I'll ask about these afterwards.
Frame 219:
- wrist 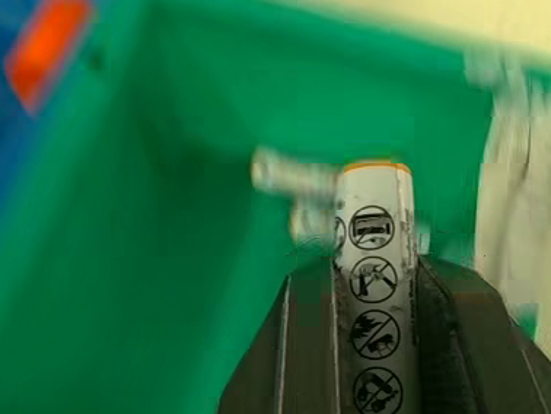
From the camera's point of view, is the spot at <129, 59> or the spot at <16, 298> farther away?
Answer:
the spot at <129, 59>
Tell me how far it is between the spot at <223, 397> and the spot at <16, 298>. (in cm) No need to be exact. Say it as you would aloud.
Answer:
nine centimetres
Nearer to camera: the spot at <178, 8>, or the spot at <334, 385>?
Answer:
the spot at <334, 385>
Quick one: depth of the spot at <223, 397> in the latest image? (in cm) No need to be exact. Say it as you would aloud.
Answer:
seven centimetres
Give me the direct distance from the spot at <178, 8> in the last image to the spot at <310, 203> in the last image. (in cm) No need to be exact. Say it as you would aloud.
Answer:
nine centimetres
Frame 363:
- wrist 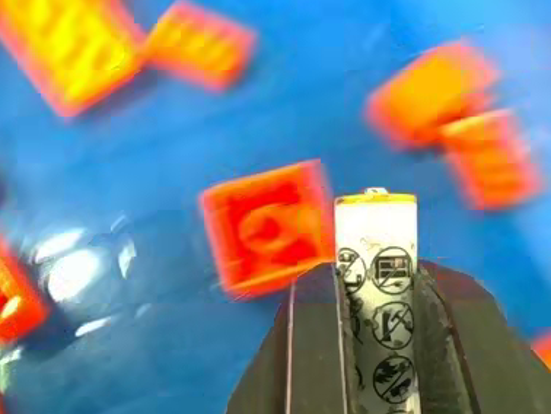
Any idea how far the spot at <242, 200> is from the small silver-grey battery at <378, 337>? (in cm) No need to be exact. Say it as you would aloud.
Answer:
nine centimetres
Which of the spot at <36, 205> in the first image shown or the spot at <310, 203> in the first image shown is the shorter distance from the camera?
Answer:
the spot at <36, 205> in the first image shown
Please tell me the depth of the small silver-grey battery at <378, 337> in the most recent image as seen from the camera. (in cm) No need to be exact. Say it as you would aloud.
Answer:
nine centimetres
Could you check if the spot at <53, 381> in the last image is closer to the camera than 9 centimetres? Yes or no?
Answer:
no
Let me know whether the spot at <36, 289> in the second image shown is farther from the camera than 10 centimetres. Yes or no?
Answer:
yes
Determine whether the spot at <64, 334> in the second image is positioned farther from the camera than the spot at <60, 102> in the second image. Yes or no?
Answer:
no
